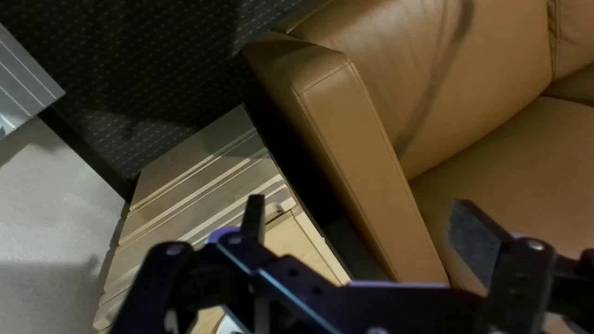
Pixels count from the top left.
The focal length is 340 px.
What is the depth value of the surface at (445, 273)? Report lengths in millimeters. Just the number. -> 689
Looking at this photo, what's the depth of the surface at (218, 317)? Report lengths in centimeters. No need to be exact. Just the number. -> 58
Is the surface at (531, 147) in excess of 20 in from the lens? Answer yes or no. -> Yes
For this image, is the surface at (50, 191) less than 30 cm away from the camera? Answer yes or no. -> No
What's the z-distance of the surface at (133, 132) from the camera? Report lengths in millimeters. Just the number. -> 1110
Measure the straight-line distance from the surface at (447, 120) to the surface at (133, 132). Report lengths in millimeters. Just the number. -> 954
